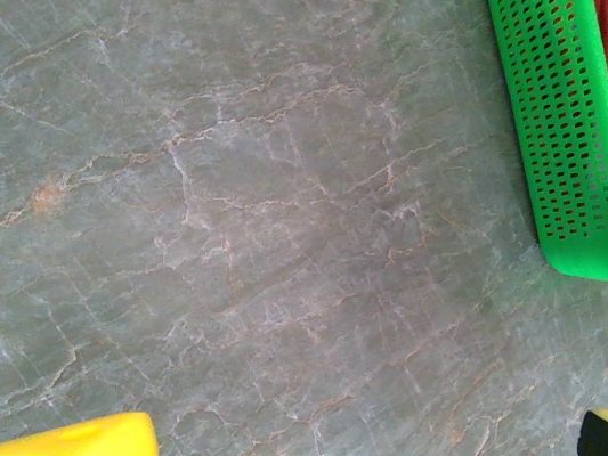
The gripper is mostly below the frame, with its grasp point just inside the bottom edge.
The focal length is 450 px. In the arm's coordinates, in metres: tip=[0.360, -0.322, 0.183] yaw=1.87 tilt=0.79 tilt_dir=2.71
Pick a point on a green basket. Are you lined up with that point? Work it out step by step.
Green basket: pixel (549, 33)
Going straight down, the gripper lands at: (192, 366)
Error right in the image ≈ 0.218 m
Error up in the image ≈ 0.218 m
Image right, in the arm's axes = (cos(yaw), sin(yaw)) = (cos(1.87), sin(1.87)) = (-0.295, 0.956)
Image up, in the arm's axes = (-sin(yaw), cos(yaw)) = (-0.956, -0.295)
Move = error right · image right + error up · image up = 0.218 · (-0.295, 0.956) + 0.218 · (-0.956, -0.295) = (-0.273, 0.144) m
New position = tip + move = (0.360, -0.322) + (-0.273, 0.144) = (0.087, -0.178) m
Distance to move = √((-0.273)² + 0.144²) = 0.309 m
Lined up (within 0.02 m)? 0.309 ≥ 0.02, so no
